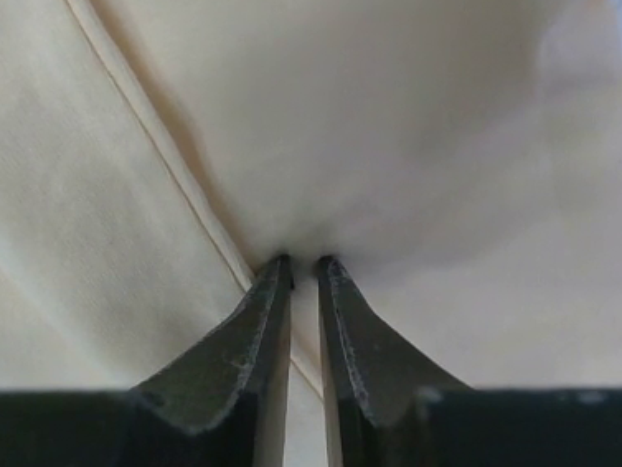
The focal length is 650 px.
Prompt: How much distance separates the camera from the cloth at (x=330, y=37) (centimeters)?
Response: 12.1

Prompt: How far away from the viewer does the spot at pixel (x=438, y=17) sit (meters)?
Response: 0.124

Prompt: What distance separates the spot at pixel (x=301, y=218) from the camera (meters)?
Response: 0.145

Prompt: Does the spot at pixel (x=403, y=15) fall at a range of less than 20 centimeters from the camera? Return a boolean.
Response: True

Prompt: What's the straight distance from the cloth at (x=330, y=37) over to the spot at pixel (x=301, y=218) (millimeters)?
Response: 42

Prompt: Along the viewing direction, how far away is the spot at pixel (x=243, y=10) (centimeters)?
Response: 11.4

